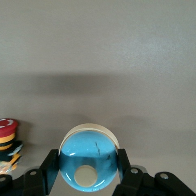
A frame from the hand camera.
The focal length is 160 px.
Camera distance of the point at <27, 12>?
roughly 0.205 m
Measure the straight-line distance from the point at <23, 22> to the bell at pixel <88, 161>.
roughly 0.193 m
Let me know the depth of the bell at pixel <88, 161>.
roughly 0.132 m
the point at <73, 74> further than 0.3 m from cam
True or false?
false
Given the point at <23, 22> and the point at <108, 160>, return the one closer to the camera.
the point at <108, 160>
From where this photo was taken, how far away is the point at <61, 49>?
roughly 0.210 m
In the actual world, the point at <139, 150> is how far from the point at <73, 74>?
roughly 0.144 m
